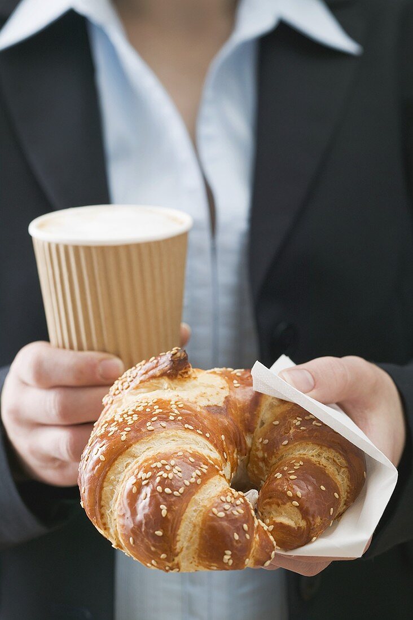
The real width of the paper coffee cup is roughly 3.8 inches.
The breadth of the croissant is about 5.1 inches.
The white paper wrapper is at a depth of 18.2 inches.
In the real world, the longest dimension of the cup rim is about 3.6 inches.
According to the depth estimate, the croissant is 16.7 inches from the camera.
